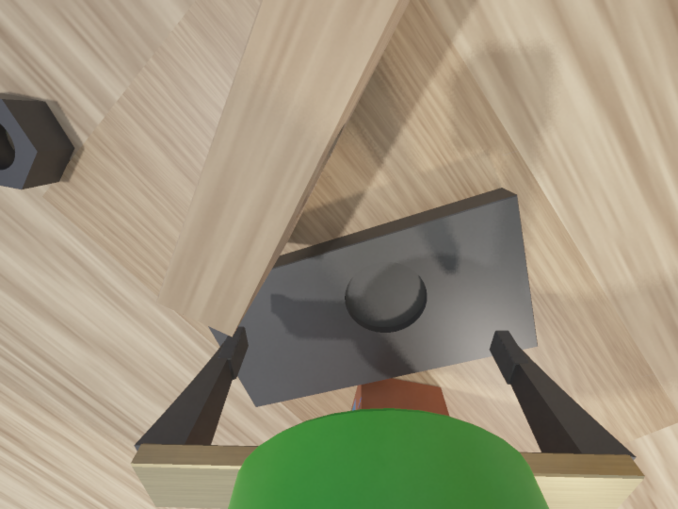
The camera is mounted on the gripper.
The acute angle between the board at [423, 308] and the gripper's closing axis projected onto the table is 19 degrees.
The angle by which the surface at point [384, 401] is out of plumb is 0 degrees.
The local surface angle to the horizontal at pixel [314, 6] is 0 degrees.
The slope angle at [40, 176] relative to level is 90 degrees.
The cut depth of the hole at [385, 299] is 0.5 cm.
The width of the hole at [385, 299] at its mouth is 4.2 cm.
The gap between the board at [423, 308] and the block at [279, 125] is 0.6 cm.
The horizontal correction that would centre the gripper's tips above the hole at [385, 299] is 1.0 cm.
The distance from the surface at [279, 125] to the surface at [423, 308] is 12.3 cm.
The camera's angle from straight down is 23 degrees.
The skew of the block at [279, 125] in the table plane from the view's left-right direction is 62 degrees.
